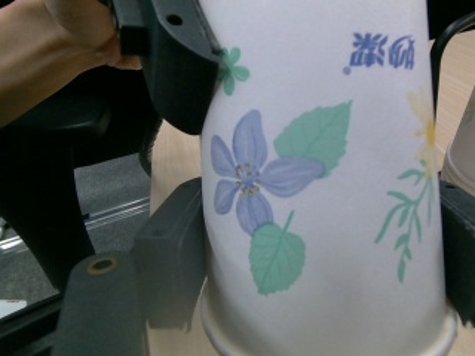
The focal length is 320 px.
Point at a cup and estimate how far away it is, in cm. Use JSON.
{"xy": [322, 184], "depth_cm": 6.2}
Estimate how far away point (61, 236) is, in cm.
42.5
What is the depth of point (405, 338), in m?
0.071
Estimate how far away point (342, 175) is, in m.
0.062
